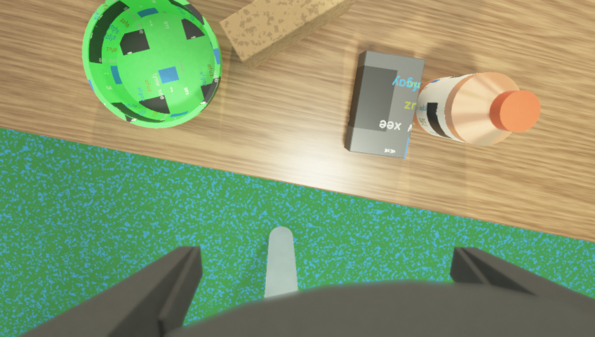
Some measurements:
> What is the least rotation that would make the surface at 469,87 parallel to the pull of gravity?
Approx. 34°.
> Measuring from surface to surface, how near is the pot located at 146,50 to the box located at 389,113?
Approx. 0.134 m.
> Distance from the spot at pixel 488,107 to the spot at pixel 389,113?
Approx. 0.098 m.
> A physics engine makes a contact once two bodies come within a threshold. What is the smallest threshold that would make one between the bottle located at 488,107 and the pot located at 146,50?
Approx. 0.199 m.
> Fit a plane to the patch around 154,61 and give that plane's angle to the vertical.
Approx. 90°.
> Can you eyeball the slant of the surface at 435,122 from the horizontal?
Approx. 90°.
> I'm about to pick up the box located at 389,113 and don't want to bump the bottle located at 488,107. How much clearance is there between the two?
Approx. 0.006 m.
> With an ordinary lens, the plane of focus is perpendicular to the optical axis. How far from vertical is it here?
Approx. 78°.
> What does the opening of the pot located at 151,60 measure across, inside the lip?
Approx. 0.111 m.
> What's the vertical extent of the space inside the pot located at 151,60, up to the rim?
Approx. 0.041 m.
